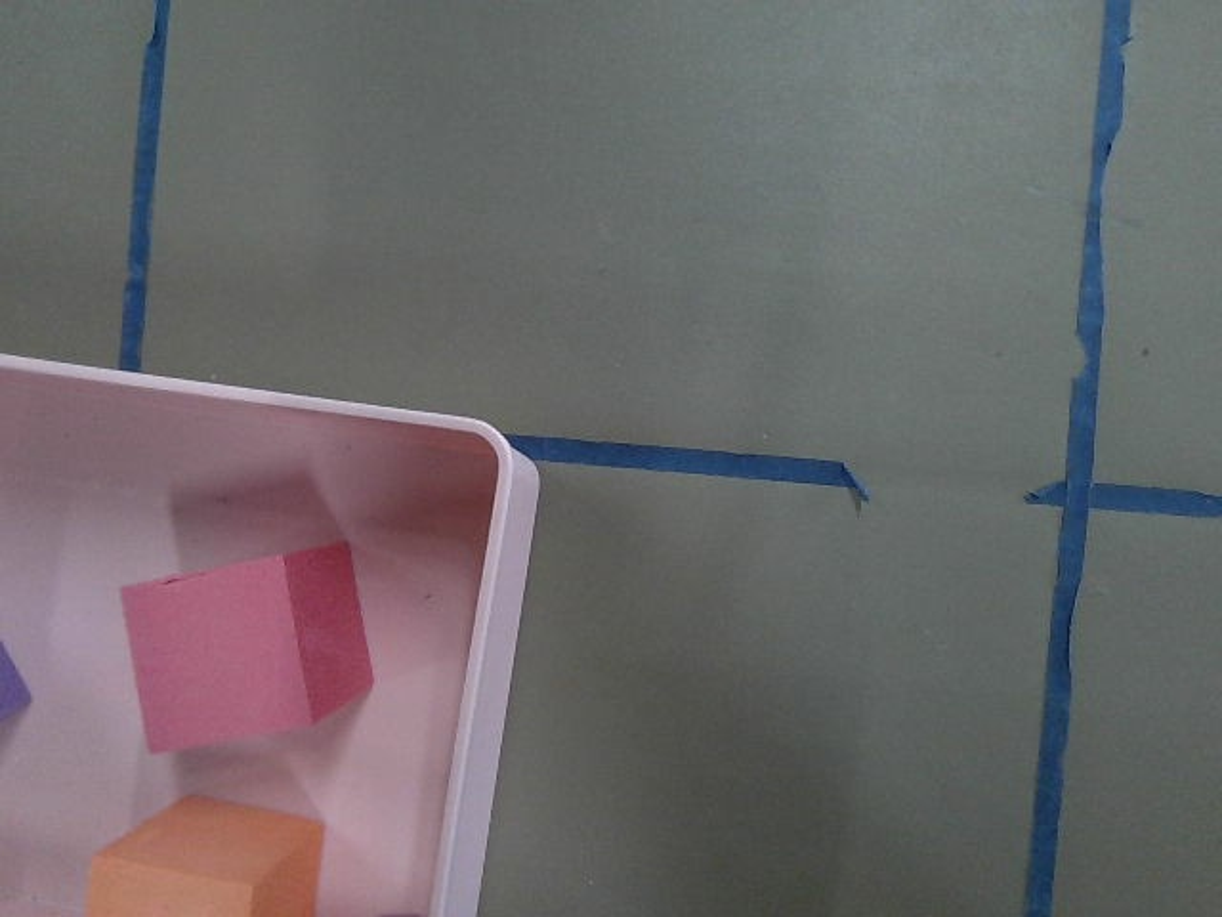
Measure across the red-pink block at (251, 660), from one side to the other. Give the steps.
Physical size ≈ 6.1 cm
Opposite edges: (232, 565), (266, 735)
Apparent size = sqrt((266 - 232)^2 + (735 - 565)^2) = 173 px
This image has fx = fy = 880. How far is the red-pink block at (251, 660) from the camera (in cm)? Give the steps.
Depth = focal length * physical size / apparent size = 880 * 6.1 / 173 = 31.0 cm
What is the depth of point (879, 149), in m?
0.35
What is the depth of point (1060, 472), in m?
0.35
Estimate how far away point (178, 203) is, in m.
0.39
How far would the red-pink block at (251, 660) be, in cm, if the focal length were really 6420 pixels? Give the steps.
Depth = focal length * physical size / apparent size = 6420 * 6.1 / 173 = 226.4 cm
